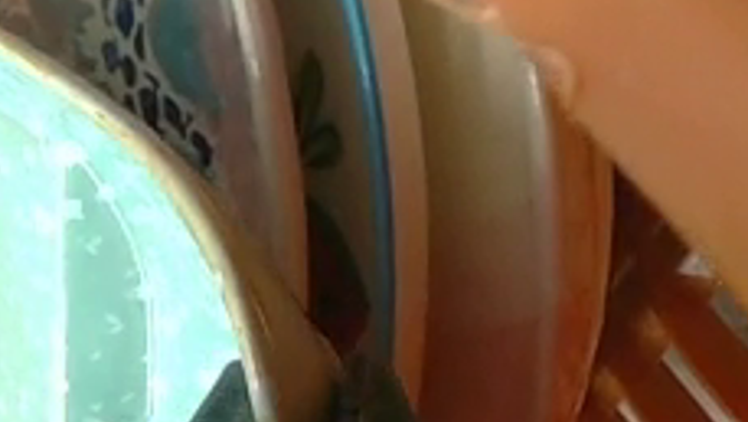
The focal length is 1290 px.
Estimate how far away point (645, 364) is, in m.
0.23
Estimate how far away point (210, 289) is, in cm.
14.8
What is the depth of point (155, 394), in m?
0.18
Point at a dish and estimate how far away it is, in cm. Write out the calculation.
Location: (520, 188)
Opposite edges: (432, 228), (611, 215)
Span in the image = sqrt((611 - 432)**2 + (228 - 215)**2) = 179 px
Real span ~ 2.4 cm
Distance from the camera = focal length * real span / span in the image = 1290 * 2.4 / 179 = 17.3 cm
